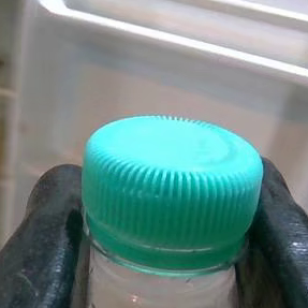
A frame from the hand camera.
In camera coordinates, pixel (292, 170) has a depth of 19.7 in.
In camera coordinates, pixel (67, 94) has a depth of 21.6 in.
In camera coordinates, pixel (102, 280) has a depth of 3.0 in.
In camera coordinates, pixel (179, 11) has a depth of 17.7 in.
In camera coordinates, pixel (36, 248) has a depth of 2.5 in.
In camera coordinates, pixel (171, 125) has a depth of 3.3 in.
